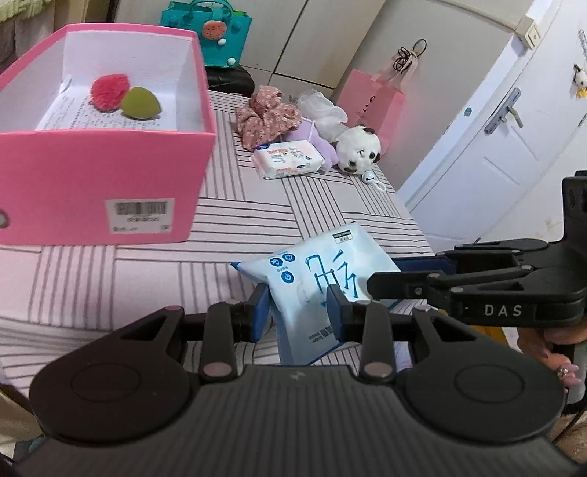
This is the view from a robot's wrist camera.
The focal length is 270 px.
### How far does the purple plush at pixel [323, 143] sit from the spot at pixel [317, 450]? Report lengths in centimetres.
38.6 cm.

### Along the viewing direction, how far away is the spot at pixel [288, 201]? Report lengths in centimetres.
31.9 cm.

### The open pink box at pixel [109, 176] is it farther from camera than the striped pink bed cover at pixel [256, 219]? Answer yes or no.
No.

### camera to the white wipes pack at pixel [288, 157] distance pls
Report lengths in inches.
13.0 in.

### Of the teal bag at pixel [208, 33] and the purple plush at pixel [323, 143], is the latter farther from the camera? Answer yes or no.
No.

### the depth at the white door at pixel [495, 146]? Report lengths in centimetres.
84.4 cm.

